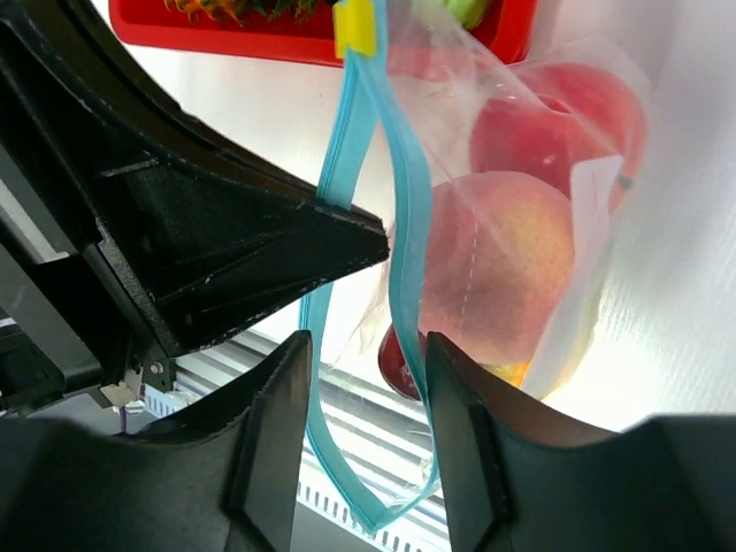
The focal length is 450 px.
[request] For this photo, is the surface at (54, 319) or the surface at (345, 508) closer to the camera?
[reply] the surface at (54, 319)
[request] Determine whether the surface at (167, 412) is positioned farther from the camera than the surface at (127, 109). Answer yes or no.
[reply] yes
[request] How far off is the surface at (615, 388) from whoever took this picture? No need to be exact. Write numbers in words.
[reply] twenty-nine centimetres
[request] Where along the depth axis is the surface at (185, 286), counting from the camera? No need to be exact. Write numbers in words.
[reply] fourteen centimetres
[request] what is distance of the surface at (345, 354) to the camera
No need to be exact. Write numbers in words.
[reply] thirty-nine centimetres
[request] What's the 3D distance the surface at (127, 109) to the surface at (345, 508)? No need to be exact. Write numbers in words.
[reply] forty-two centimetres
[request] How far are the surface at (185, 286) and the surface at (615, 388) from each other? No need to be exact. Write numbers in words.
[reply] twenty-seven centimetres
